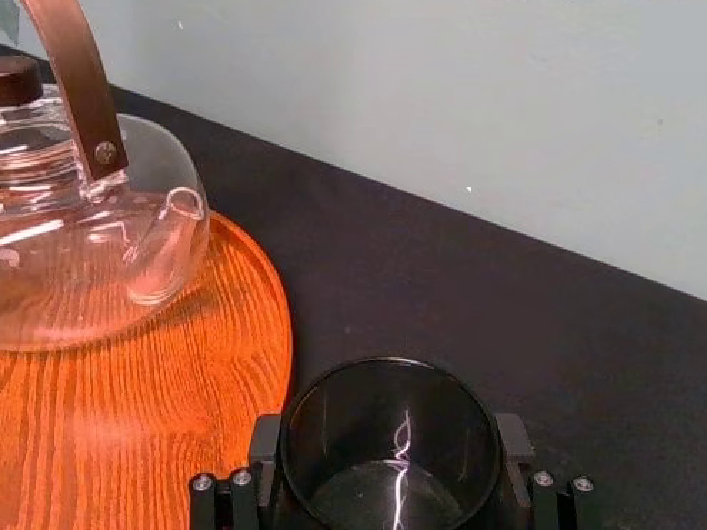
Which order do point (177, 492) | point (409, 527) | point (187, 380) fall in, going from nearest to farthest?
point (409, 527), point (177, 492), point (187, 380)

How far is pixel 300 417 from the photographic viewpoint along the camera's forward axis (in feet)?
0.59

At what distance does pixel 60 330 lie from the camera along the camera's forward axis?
0.852 ft

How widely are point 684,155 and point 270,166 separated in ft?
0.94

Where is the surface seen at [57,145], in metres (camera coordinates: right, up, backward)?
(-0.130, 0.053, -0.249)

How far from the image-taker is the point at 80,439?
24.0cm

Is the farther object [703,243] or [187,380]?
[703,243]

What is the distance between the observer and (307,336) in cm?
29.0

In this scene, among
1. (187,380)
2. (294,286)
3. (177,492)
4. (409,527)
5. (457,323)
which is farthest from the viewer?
(294,286)

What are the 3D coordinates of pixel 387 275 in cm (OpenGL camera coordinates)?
(2.0, -0.6, -33.0)

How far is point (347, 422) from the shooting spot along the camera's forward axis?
0.632 ft

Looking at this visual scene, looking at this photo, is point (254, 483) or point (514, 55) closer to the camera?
point (254, 483)

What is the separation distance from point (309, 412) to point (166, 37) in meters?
0.45

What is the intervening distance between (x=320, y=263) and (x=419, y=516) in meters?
0.18

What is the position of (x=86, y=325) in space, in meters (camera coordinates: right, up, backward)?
(-0.123, -0.028, -0.262)

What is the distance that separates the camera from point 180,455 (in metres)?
0.23

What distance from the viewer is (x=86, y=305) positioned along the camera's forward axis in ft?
0.85

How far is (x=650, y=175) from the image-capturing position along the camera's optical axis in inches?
11.75

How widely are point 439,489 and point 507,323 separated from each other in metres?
0.13

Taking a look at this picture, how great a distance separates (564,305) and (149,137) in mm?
240

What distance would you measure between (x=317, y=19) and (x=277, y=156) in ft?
0.38

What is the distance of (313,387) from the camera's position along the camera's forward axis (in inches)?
7.17

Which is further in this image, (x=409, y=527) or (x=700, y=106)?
(x=700, y=106)
